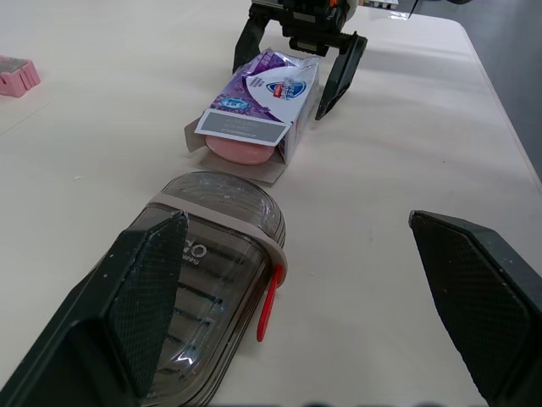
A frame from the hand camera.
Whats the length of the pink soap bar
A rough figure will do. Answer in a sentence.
In real life, the pink soap bar is about 42 mm long.
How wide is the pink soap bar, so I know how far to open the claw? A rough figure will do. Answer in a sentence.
The real width of the pink soap bar is roughly 16 mm.
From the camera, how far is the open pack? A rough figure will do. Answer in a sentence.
In this image, the depth of the open pack is roughly 255 mm.
